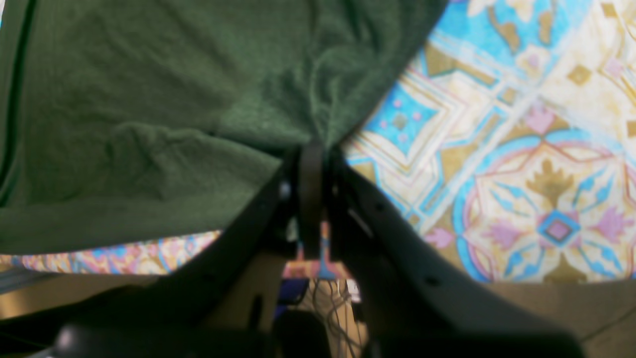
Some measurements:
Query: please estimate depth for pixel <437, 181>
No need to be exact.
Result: about 147 mm
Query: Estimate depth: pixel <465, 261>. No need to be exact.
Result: about 144 mm
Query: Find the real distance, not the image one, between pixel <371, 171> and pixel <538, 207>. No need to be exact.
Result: about 83 mm
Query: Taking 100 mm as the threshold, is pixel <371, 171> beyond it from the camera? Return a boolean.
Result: true
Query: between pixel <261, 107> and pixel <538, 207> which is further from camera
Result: pixel <261, 107>
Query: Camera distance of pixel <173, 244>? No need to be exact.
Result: about 219 mm
